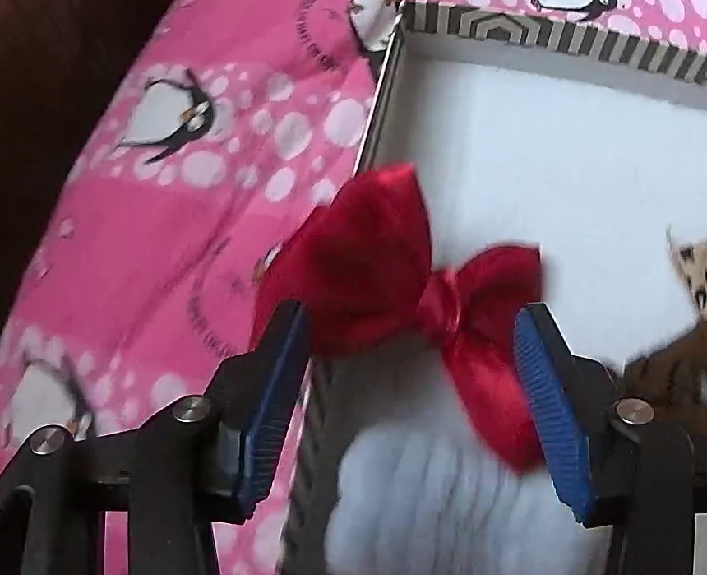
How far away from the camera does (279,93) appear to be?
0.701ft

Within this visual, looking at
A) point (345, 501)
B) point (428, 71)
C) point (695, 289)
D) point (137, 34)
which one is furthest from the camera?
point (137, 34)

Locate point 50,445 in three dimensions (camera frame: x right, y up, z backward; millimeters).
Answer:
(-53, -30, -75)

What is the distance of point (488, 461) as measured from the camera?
13.5 cm

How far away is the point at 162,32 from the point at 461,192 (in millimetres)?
179

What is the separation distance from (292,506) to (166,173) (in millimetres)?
142

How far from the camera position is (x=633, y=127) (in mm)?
200

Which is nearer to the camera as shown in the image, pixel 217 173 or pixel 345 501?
pixel 345 501

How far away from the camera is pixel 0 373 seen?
0.614 feet

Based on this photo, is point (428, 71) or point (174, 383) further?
point (428, 71)

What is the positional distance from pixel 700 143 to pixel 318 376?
203 mm

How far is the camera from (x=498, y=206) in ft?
0.639

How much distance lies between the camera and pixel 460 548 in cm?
12.6

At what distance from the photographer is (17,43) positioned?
26.8 cm

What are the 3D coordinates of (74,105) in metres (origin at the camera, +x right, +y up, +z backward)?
(-0.234, 0.136, -0.353)

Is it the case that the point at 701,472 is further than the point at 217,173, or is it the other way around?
the point at 217,173

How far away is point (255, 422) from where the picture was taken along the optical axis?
8.4 cm

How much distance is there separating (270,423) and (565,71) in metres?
0.203

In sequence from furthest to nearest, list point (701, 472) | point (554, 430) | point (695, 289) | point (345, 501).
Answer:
point (695, 289) → point (345, 501) → point (554, 430) → point (701, 472)

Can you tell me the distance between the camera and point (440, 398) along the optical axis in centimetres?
15.0

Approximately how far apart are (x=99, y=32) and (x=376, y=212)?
13.86 inches

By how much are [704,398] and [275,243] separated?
0.551 feet

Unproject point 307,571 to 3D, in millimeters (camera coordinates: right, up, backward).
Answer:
(-15, -85, -134)
